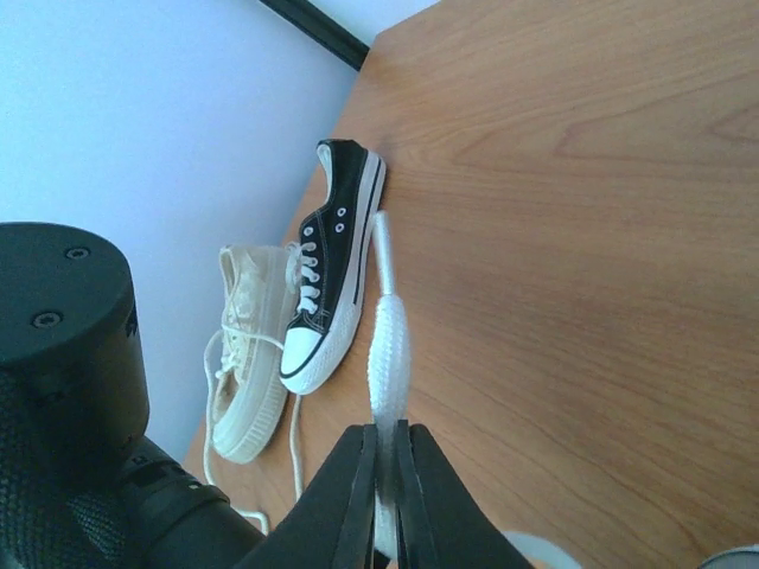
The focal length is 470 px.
Operator: How much lateral travel brings the tool tip in line with the sneaker located at column 336, row 231? [centimeters]
Robot: left by 4.9
Operator: How far in the gripper's pointing direction does the sneaker located at column 336, row 231 lie beyond the fingertips? [centimeters] Just the number.
Robot: 34.9
